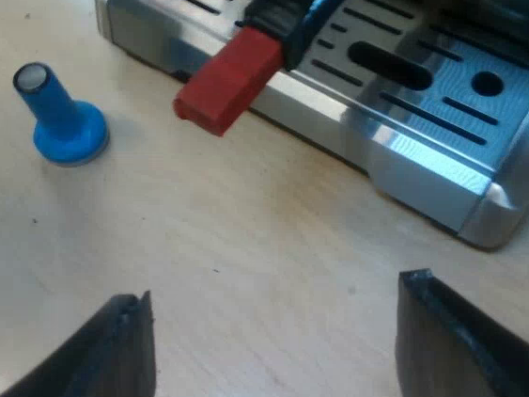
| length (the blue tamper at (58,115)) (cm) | 7 |
